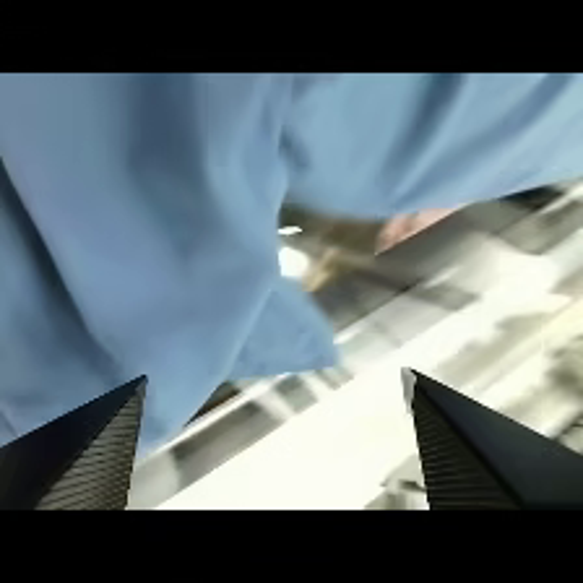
Point (287, 363) is less than 0.15 meters from camera, true? Answer yes or no.
no
Which is the closer of the two, point (121, 318) or point (506, 287)? Tell me briefly.
Looks like point (121, 318).
Measure how much further back point (290, 178) is relative to point (84, 422). Give it in m. Tell me briefly.
Just about 0.211 meters.
What's the depth of point (300, 337) in this frame? Give it in m. Tell me briefly.
Close to 0.367 meters.
Along the viewing direction, how far away is point (40, 108)? Give it in m. Tell me briefly.
Looks like 0.225 meters.
